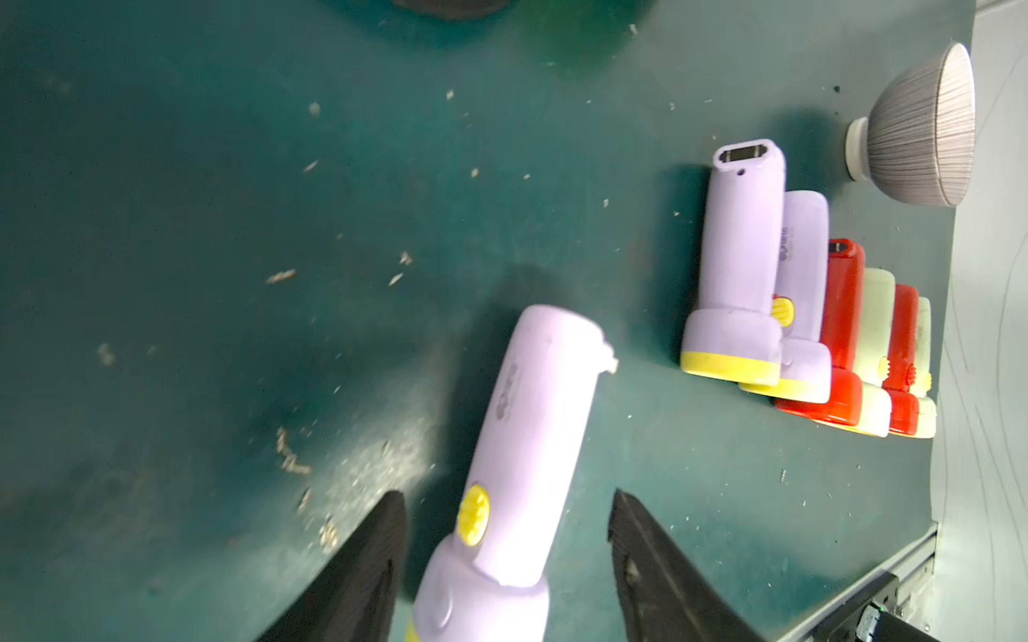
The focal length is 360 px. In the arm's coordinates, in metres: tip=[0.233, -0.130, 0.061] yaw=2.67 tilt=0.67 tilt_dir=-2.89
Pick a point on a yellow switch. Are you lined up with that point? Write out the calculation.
Yellow switch: at (473, 514)
Spot straight below the gripper: (440, 444)
Error right in the picture: about 0.003 m
Error up in the picture: about -0.015 m
Picture right, in the arm's axes = (cos(yaw), sin(yaw)) = (cos(2.67), sin(2.67)) = (-0.891, 0.454)
Picture up, in the arm's axes = (-sin(yaw), cos(yaw)) = (-0.454, -0.891)
Move = error right * picture right + error up * picture up = 0.003 * (-0.891, 0.454) + (-0.015) * (-0.454, -0.891) = (0.004, 0.015) m
Target = tip + move = (0.233, -0.130) + (0.004, 0.015) = (0.237, -0.115) m
Length of the move = sqrt(0.004^2 + 0.015^2) = 0.016 m
Lined up (within 0.02 m)? 0.016 < 0.02, so yes
